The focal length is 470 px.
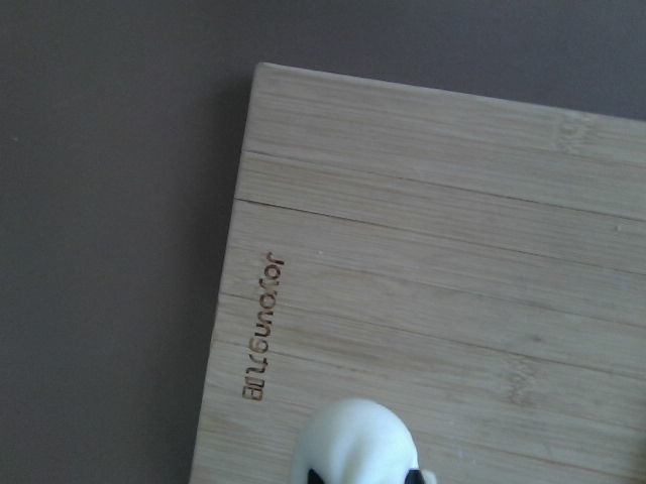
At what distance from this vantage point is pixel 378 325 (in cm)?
22.1

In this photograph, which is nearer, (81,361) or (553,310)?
(553,310)

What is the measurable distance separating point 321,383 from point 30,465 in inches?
6.70

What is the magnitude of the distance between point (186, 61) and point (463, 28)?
13.6 centimetres

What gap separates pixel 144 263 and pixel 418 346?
0.471 feet

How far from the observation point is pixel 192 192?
0.778 ft

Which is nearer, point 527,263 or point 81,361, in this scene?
point 527,263

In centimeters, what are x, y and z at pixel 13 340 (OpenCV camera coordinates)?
(-16.7, 5.4, 25.0)

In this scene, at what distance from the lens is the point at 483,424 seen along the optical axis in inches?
8.56

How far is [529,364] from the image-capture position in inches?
8.42

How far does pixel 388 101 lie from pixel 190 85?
0.10 m

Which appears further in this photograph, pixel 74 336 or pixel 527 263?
pixel 74 336

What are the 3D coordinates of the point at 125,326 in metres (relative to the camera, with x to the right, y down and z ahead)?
(-0.104, 0.045, 0.244)

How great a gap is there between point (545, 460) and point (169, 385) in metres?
0.19

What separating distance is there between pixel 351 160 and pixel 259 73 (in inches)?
2.39

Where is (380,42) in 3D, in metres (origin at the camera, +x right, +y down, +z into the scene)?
(0.027, -0.095, 0.224)

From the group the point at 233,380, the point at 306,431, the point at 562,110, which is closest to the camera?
the point at 306,431

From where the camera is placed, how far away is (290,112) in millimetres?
221

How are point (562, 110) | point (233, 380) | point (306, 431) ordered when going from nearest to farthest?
point (306, 431)
point (562, 110)
point (233, 380)

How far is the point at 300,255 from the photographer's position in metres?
0.22

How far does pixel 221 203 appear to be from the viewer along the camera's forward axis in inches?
9.27

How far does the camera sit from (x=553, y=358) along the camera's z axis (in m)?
0.21

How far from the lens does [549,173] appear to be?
20.9 cm
